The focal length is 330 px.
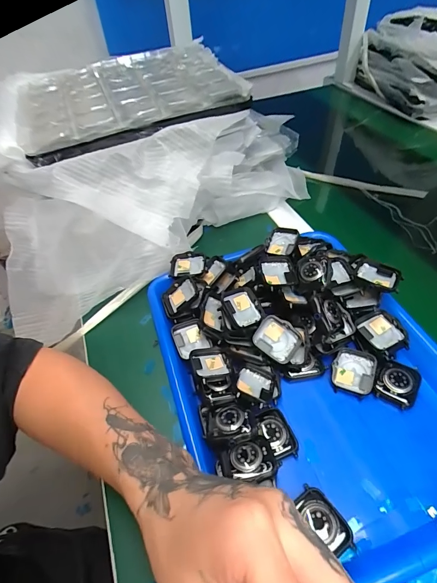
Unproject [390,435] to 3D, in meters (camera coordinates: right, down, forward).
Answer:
(0.150, 0.126, 0.290)

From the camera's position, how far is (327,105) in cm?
88.5

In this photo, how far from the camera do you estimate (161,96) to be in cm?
44.2

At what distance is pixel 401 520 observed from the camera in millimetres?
250

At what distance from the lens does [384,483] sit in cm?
26.9

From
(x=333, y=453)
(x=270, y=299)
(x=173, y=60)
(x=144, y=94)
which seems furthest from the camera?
(x=173, y=60)

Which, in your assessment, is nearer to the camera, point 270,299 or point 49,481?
point 270,299

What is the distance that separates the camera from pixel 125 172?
390 mm

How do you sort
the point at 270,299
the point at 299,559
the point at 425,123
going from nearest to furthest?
the point at 299,559 < the point at 270,299 < the point at 425,123

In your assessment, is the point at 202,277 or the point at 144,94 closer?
the point at 202,277

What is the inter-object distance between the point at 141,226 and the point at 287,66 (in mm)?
1315

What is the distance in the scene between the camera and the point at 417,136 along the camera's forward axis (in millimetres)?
695

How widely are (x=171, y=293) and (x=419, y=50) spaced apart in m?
0.711

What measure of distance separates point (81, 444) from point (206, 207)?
1.118ft

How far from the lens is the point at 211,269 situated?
0.404 m

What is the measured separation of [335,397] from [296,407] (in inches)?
1.49

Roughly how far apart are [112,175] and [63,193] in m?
0.058

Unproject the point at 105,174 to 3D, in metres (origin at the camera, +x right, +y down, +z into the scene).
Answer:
(-0.131, -0.136, 0.383)

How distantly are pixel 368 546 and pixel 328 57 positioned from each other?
164.3 cm

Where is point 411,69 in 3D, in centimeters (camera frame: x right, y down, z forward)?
(39.1, -45.1, 67.2)

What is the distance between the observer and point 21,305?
0.426 metres

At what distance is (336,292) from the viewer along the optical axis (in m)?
0.350

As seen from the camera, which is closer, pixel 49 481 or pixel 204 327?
pixel 204 327
